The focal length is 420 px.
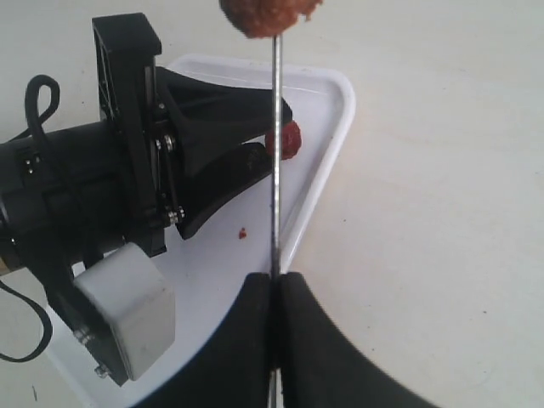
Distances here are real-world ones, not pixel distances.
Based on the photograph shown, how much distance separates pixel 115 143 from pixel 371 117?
0.447 feet

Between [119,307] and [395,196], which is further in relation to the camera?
[395,196]

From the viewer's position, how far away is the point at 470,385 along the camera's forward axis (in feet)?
0.557

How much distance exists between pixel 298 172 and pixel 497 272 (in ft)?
0.376

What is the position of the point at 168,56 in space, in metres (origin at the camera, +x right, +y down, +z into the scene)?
(-0.089, -0.113, 0.365)

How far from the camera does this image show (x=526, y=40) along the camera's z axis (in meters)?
0.202

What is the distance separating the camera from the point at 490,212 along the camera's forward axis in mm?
186

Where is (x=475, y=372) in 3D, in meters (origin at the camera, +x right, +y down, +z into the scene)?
(0.082, 0.075, 0.170)

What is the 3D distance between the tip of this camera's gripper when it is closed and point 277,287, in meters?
0.018

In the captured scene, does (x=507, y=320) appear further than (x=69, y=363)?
No

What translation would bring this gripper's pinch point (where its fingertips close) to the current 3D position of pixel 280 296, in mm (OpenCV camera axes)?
(1, -8, -20)

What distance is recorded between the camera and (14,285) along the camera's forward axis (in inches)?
15.05

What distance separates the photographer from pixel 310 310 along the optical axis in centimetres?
9.3

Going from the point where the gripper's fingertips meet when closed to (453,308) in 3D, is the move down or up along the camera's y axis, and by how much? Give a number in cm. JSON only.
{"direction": "down", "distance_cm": 1.9}

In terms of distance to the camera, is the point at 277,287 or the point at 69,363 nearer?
the point at 277,287

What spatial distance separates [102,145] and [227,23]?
200 millimetres

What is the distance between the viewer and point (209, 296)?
0.833 feet

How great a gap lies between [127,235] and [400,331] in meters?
0.130

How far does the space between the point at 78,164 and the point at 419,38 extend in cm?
18.8

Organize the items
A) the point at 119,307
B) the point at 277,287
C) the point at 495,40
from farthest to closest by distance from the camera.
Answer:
the point at 495,40 → the point at 119,307 → the point at 277,287

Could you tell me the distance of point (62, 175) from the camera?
0.166 metres

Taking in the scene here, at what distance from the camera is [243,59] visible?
311mm

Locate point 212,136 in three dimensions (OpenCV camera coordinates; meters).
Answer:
(-0.026, -0.022, 0.184)

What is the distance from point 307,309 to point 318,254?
0.133 metres

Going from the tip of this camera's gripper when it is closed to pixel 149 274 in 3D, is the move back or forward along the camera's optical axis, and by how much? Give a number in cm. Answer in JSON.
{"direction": "forward", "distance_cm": 3.2}

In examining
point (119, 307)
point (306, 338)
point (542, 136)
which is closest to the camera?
point (306, 338)

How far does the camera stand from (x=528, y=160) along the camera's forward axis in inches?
7.28
